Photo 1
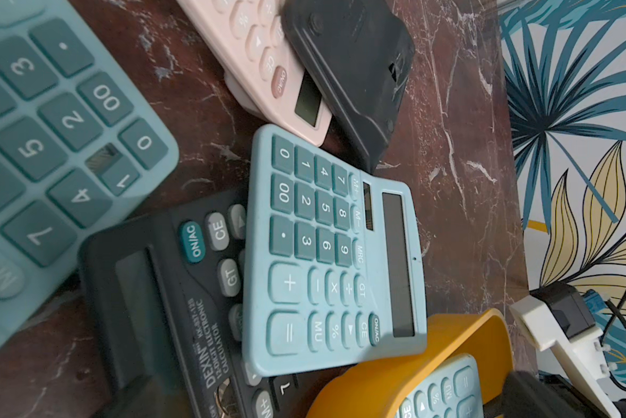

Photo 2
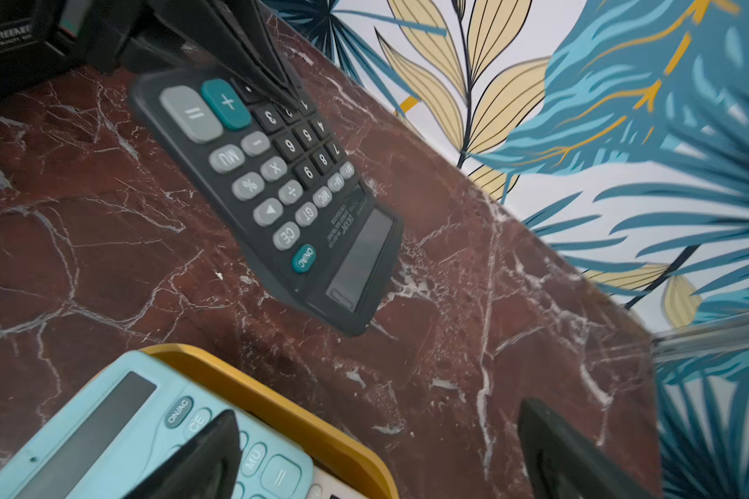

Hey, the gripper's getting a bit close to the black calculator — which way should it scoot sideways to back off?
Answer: right
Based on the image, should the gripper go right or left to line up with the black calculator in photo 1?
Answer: left
